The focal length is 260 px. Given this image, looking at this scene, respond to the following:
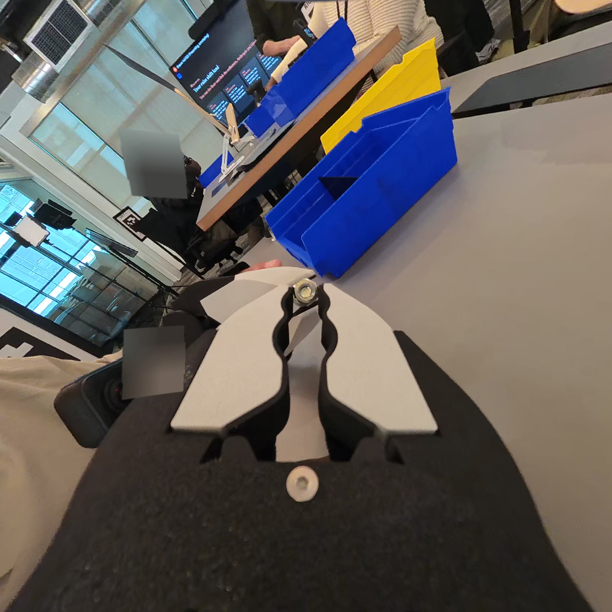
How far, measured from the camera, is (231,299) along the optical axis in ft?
0.617

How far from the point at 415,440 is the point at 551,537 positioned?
16.8 centimetres

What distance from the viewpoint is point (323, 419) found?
0.076 metres

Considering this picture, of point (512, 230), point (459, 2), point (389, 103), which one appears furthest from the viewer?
point (459, 2)

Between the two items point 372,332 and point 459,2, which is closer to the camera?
point 372,332

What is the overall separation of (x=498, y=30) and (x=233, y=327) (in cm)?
379.7

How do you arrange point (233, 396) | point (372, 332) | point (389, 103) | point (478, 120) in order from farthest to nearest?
point (389, 103) > point (478, 120) > point (372, 332) > point (233, 396)

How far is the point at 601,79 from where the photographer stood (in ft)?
1.060

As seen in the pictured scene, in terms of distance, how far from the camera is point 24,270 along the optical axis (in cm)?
361.7

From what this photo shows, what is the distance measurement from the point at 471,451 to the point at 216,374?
68 mm

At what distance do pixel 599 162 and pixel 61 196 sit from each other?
548.6 centimetres

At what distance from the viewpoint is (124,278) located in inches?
161.50

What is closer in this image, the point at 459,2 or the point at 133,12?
the point at 459,2

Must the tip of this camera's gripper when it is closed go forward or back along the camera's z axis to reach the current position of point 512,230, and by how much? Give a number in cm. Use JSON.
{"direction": "forward", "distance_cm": 12.9}

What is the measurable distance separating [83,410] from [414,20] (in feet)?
4.935

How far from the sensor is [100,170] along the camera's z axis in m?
4.109

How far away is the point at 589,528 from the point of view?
0.449ft

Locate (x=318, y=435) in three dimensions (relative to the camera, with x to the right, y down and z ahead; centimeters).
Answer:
(1.3, 13.6, 26.9)

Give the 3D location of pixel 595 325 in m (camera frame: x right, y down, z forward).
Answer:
(0.209, 0.014, 0.185)

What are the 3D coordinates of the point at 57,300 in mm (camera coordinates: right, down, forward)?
(-3673, -87, 3791)

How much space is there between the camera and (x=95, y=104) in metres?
3.687

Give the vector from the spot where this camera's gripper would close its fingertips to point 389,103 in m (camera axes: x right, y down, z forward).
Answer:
(0.189, -0.447, 0.436)

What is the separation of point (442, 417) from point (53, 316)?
5.162 m

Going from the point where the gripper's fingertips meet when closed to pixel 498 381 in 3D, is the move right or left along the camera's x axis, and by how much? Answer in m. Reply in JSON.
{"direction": "right", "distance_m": 0.151}

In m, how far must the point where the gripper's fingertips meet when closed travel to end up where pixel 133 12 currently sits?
5.468

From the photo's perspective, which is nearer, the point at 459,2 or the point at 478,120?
the point at 478,120

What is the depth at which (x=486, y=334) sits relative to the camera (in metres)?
0.226
